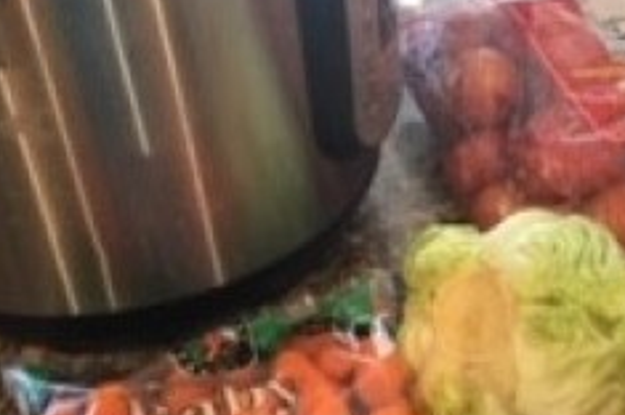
**Question:** What's the range from the camera to the head of cabbage?
**Answer:** around 0.855m

**Question:** Estimate depth: the surface at x=567, y=67.
**Answer:** around 0.994m

**Question:** Compute the depth of the surface at x=605, y=70 in camera coordinates.
**Answer:** around 0.991m

**Question:** In this picture, how far from the camera is the red potato @ x=565, y=158?
**Answer:** around 0.961m

**Question:** How far back from the lens is the surface at x=97, y=147?
**Answer:** around 0.872m

**Question:** What's the camera depth reading for the surface at x=605, y=150?
**Answer:** around 0.959m

